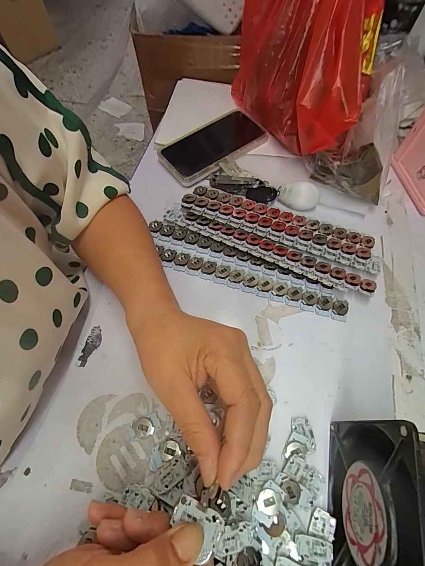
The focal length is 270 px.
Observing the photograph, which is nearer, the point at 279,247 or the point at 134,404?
the point at 134,404

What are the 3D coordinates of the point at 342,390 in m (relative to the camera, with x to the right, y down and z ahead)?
(0.134, 0.112, 0.277)

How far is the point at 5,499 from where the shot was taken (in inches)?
9.11

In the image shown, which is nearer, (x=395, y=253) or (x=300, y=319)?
(x=300, y=319)

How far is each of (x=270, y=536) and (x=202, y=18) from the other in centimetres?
73.6

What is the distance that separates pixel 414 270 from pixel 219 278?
0.248 meters

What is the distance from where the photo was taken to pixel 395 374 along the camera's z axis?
0.938ft

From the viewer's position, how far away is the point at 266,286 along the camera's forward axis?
12.83 inches

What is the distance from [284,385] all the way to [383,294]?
167 mm

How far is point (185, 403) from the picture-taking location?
17.2 cm

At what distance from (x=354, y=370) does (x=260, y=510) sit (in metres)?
0.162

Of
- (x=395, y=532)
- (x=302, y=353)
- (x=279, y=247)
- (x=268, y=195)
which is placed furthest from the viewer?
(x=268, y=195)

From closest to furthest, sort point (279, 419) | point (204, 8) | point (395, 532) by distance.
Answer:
point (395, 532)
point (279, 419)
point (204, 8)

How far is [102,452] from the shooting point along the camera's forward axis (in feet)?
0.814

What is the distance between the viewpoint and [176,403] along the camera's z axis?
0.565 feet

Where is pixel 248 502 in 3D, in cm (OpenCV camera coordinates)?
(3.0, 18.4, 22.1)

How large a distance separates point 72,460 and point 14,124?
0.929 feet

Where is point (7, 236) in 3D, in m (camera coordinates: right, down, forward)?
(-0.145, -0.033, 0.190)

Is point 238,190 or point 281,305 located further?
point 238,190

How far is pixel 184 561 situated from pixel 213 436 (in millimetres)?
60

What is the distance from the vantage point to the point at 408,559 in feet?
0.490

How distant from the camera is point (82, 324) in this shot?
0.310 m

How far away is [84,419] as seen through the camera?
0.857ft
